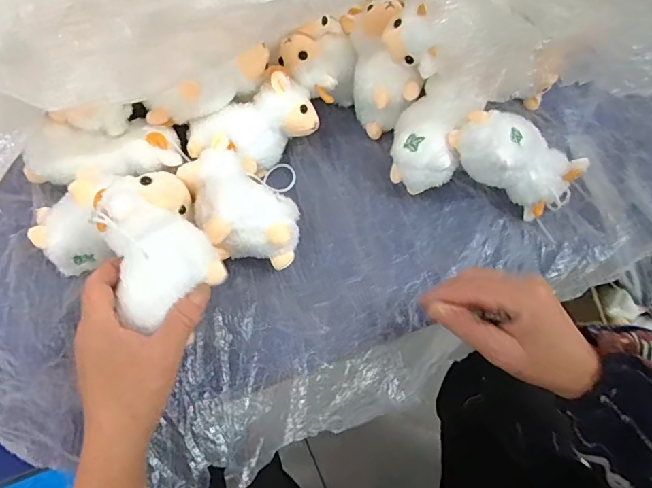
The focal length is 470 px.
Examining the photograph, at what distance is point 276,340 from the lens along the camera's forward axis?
37.4cm

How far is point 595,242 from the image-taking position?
1.402 ft

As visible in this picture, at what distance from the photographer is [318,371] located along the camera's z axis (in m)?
0.36

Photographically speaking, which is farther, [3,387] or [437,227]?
[437,227]

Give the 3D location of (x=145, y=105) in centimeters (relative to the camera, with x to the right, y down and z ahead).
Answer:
(-16.1, -12.4, 41.5)

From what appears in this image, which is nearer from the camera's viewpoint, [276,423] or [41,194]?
[276,423]

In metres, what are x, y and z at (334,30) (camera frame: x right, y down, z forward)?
(0.008, -0.204, 0.444)

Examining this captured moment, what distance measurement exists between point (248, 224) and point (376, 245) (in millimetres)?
118

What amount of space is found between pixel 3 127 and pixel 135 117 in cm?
10.2

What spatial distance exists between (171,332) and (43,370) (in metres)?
0.12

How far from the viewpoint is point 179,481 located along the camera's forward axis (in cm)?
33.3

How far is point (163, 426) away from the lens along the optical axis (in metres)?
0.34

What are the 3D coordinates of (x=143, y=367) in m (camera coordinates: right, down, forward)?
(-0.115, 0.078, 0.295)

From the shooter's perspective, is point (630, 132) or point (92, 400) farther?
point (630, 132)

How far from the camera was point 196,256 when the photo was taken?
12.95 inches

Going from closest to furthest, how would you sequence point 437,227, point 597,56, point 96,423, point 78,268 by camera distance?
1. point 96,423
2. point 597,56
3. point 78,268
4. point 437,227

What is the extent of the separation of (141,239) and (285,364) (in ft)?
0.47

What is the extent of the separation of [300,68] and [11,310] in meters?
0.32

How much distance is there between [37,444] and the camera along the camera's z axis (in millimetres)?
299

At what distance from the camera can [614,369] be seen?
30.2 cm

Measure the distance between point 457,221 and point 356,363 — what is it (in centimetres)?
17.1

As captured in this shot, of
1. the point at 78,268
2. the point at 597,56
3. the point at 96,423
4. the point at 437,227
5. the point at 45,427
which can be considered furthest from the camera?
the point at 437,227

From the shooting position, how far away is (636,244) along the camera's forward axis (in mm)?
424
